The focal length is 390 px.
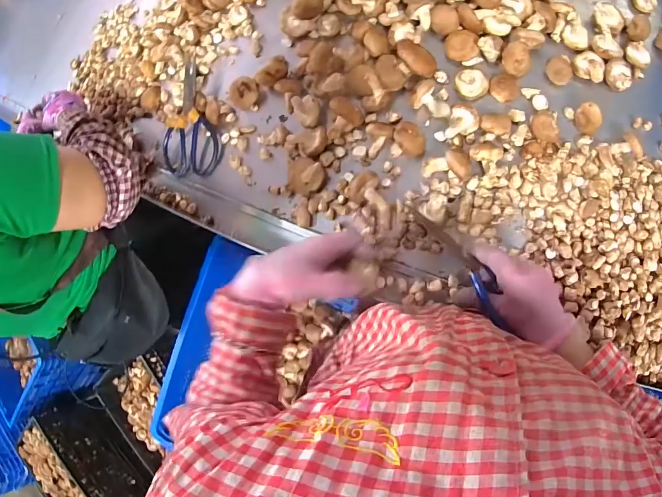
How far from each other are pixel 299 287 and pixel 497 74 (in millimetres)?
397

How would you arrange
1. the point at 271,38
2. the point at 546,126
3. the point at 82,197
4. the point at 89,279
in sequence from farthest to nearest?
1. the point at 271,38
2. the point at 89,279
3. the point at 546,126
4. the point at 82,197

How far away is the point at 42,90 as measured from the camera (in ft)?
2.33

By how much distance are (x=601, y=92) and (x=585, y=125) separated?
0.08 m

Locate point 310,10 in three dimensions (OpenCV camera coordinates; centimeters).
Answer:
(-3.3, -34.1, 49.2)

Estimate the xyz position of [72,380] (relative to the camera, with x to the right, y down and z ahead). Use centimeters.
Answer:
(-95.9, 52.7, 117.7)

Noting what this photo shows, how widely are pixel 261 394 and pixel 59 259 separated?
1.051 ft

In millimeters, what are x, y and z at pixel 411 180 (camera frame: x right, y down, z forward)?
(111, -92, 524)

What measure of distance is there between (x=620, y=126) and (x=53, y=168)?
2.419 ft

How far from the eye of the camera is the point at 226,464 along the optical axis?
7.98 inches

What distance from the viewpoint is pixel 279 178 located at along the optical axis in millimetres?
569

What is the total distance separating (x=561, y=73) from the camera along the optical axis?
0.43m

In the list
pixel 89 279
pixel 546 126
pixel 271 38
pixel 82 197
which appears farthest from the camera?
pixel 271 38

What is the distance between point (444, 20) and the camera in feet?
1.54

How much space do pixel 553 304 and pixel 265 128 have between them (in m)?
0.46

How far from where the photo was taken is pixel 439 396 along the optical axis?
0.22 meters

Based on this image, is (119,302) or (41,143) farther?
(119,302)

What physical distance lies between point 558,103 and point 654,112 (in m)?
0.17

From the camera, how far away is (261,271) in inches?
15.02

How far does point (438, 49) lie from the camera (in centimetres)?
51.3

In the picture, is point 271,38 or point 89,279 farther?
point 271,38

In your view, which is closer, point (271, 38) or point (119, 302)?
point (119, 302)

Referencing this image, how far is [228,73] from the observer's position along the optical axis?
0.60 m
